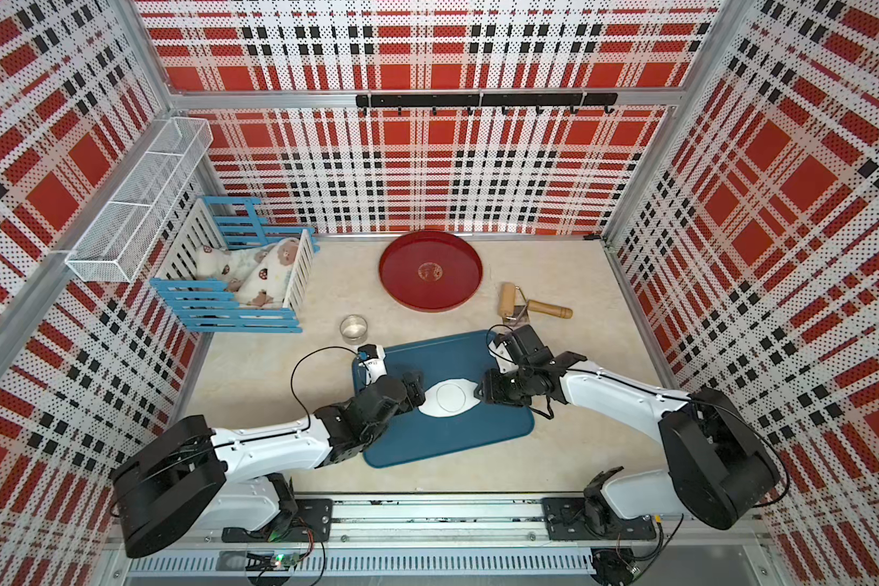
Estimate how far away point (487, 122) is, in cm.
99.7
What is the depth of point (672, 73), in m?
0.893
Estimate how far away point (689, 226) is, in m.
0.935
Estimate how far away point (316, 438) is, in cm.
57.6
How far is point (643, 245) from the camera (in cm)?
111.8
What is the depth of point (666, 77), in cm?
90.0
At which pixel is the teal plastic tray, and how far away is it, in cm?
(357, 380), 93.4 cm
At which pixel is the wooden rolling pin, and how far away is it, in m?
(513, 304), 1.053 m
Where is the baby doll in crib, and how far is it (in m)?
(258, 275), 1.058 m
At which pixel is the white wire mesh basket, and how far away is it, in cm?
(114, 245), 70.4 cm
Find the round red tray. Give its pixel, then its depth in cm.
(437, 271), 114.3 cm
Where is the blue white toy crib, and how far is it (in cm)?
(219, 269), 105.4 cm
